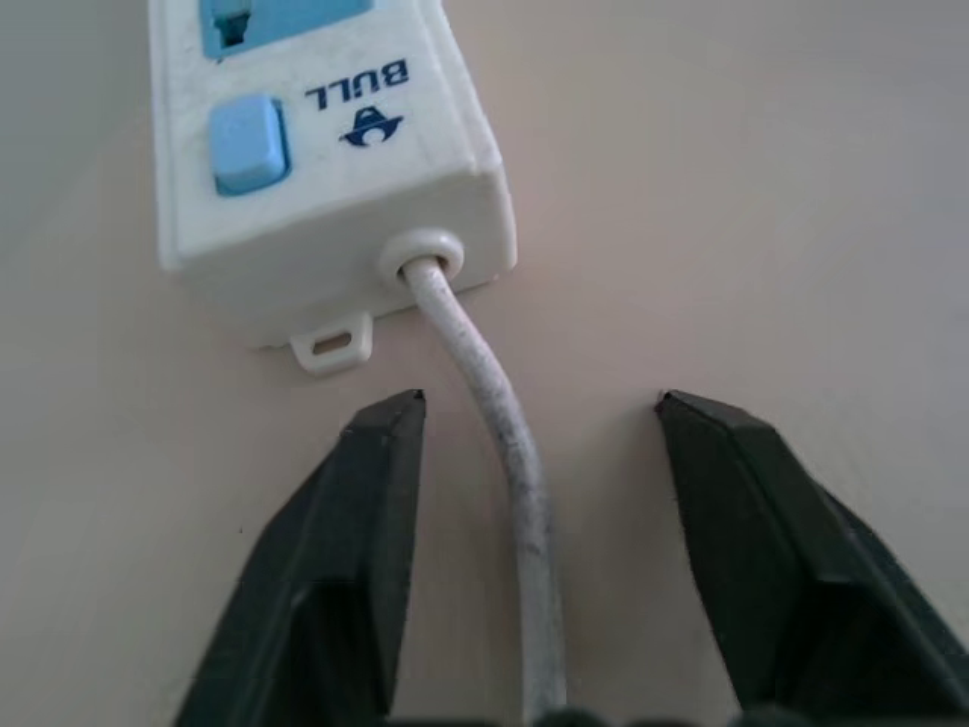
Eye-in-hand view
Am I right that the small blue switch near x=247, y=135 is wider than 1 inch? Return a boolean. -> False
